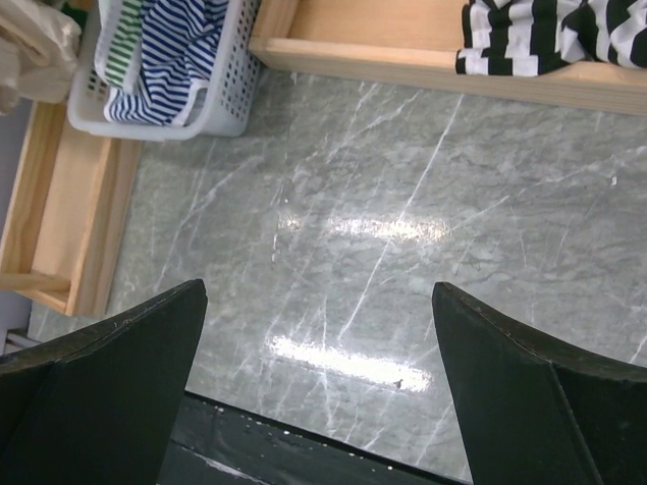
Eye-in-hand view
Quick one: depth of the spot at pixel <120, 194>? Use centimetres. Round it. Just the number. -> 60
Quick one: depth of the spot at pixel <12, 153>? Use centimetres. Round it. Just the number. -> 71
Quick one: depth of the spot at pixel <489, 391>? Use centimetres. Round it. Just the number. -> 10
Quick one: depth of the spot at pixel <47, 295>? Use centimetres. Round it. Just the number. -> 60
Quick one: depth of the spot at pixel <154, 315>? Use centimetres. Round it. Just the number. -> 11
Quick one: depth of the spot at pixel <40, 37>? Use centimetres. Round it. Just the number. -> 47
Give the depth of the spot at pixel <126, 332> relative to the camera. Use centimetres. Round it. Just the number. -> 10
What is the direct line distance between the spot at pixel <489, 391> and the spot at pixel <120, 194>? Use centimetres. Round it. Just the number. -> 62
